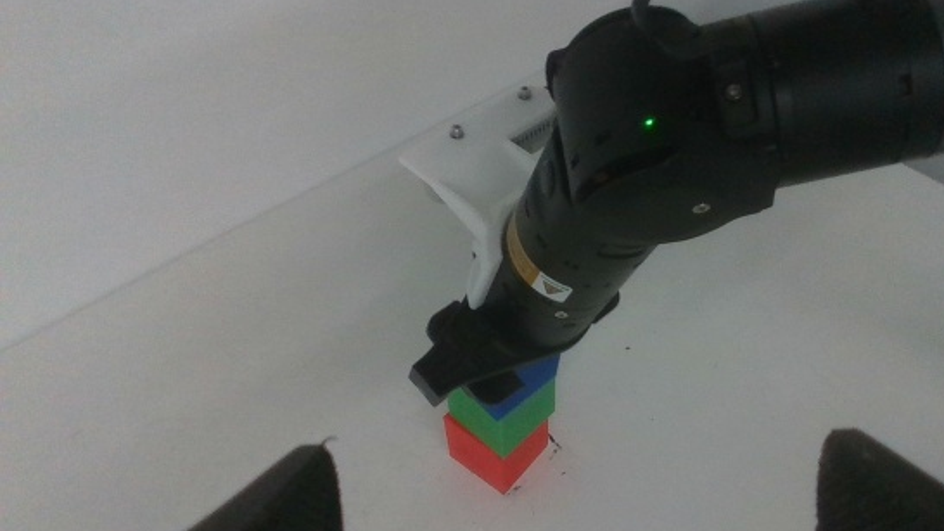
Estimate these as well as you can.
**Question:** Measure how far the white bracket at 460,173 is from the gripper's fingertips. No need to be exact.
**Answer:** The fingertips are 25cm from the white bracket at 460,173.

